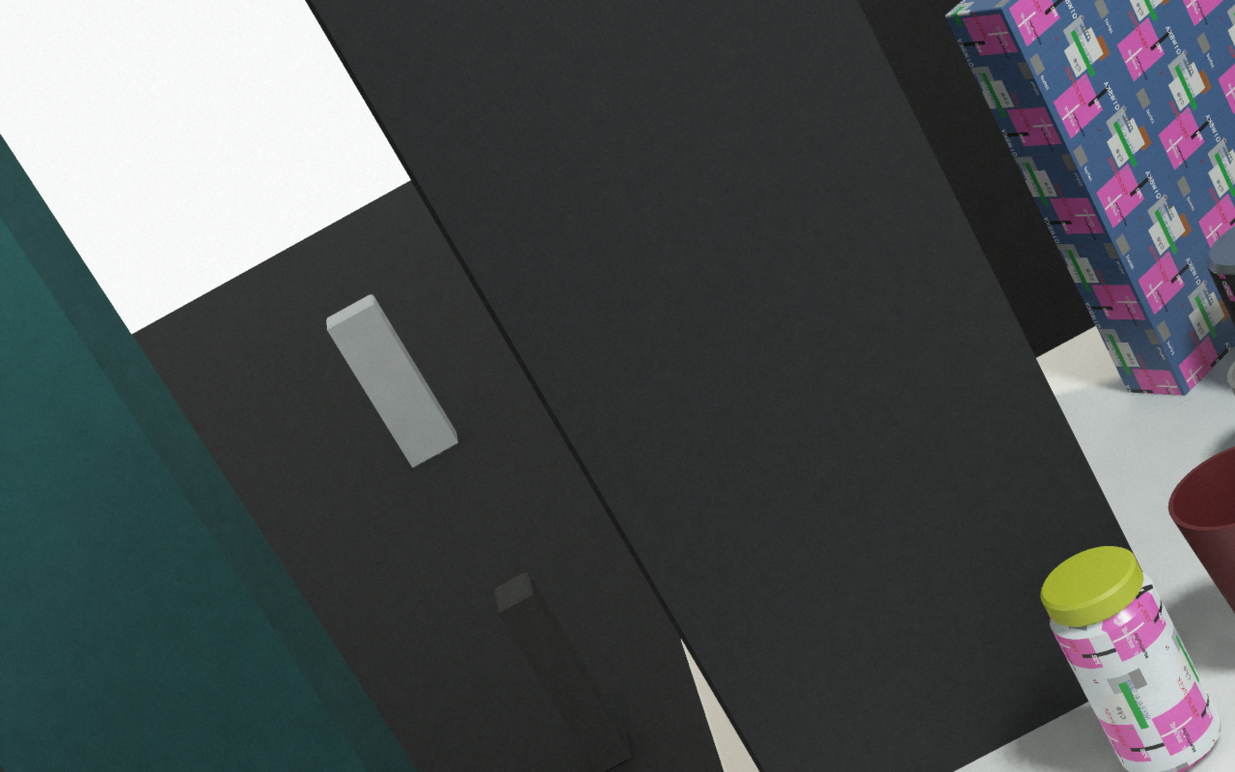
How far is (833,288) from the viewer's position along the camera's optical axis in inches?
55.37

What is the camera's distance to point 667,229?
1.384 metres

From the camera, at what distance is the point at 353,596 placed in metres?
4.115

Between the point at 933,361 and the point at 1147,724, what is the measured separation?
0.764 feet

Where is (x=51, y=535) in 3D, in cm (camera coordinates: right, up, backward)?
(-64.7, -17.0, -289.4)

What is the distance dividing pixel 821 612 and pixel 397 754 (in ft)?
6.059

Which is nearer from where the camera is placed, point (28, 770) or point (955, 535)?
point (955, 535)

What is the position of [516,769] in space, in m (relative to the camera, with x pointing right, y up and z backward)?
(-0.134, -0.508, -3.356)

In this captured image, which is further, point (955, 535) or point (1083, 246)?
point (1083, 246)

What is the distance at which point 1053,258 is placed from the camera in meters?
3.208

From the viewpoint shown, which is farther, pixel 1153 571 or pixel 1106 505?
pixel 1153 571

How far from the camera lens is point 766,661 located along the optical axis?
1.483m

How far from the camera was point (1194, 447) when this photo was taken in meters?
1.711

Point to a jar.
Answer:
(1130, 661)

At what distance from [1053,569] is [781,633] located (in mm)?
164

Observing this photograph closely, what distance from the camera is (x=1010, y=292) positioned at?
10.557ft

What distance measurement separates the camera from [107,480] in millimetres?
2879

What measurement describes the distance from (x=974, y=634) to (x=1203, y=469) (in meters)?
0.165
